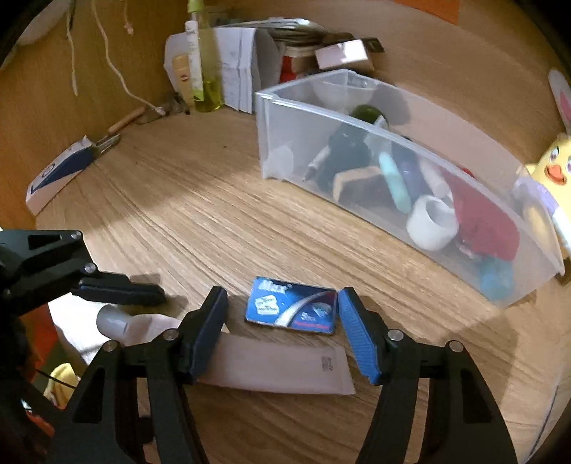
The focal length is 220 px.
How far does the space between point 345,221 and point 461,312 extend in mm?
117

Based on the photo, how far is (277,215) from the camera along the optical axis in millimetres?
165

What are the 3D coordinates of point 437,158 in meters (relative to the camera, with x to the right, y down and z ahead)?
(0.084, -0.042, 0.091)

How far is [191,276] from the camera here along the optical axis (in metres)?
0.134

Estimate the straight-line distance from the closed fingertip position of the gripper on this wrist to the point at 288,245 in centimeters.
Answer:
3.7

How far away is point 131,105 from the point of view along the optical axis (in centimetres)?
28.8

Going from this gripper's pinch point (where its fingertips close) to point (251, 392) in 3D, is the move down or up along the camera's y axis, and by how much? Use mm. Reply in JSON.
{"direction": "down", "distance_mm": 45}

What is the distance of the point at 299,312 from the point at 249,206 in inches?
3.65

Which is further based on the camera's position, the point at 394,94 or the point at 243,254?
the point at 394,94

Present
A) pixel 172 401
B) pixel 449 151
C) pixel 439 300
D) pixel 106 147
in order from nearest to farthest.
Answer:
1. pixel 172 401
2. pixel 439 300
3. pixel 449 151
4. pixel 106 147

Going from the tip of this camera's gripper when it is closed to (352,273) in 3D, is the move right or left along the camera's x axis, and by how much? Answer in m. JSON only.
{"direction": "right", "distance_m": 0.044}

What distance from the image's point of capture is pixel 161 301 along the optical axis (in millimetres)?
115

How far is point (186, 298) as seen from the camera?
0.125 m

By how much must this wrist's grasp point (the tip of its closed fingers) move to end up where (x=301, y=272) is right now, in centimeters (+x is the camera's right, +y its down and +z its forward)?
(1.1, -1.4, 0.8)

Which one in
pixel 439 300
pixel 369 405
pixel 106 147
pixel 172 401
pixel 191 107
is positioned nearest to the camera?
pixel 172 401

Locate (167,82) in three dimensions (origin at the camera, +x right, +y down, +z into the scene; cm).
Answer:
(-23.1, -31.2, 31.8)

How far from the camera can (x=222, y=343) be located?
0.299 feet

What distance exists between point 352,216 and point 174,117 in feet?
1.049

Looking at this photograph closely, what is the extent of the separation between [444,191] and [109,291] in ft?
0.640

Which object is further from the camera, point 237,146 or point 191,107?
point 191,107

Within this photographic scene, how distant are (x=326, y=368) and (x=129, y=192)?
0.229m

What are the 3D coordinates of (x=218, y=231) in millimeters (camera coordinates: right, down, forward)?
(-46, -4, 156)

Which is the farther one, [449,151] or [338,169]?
[449,151]

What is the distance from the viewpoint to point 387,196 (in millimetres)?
132

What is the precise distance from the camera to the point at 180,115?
294mm

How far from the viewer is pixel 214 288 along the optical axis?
10.8 cm

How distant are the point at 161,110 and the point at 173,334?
37.1 centimetres
